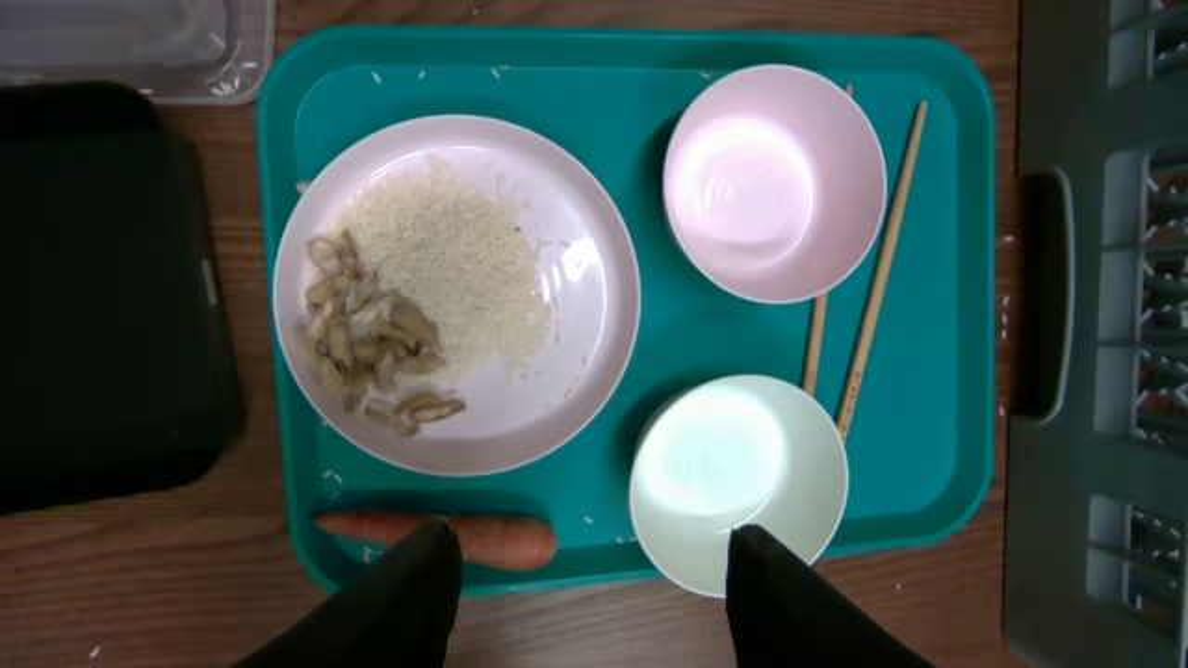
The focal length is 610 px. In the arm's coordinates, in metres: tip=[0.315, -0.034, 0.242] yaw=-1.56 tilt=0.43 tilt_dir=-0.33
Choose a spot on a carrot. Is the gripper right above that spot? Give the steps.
Carrot: pixel (509, 544)
Spot straight below the gripper: (526, 373)
Error right in the image ≈ -0.010 m
Error up in the image ≈ -0.090 m
Image right, in the arm's axes = (cos(yaw), sin(yaw)) = (cos(-1.56), sin(-1.56)) = (0.011, -1.000)
Image up, in the arm's axes = (-sin(yaw), cos(yaw)) = (1.000, 0.011)
Move = error right × image right + error up × image up = -0.010 × (0.011, -1.000) + (-0.090) × (1.000, 0.011) = (-0.090, 0.009) m
Goal = tip + move = (0.315, -0.034) + (-0.090, 0.009) = (0.225, -0.025) m
Distance to move = √((-0.090)² + 0.009²) = 0.090 m
Lined up (within 0.02 m)? 0.090 ≥ 0.02, so no
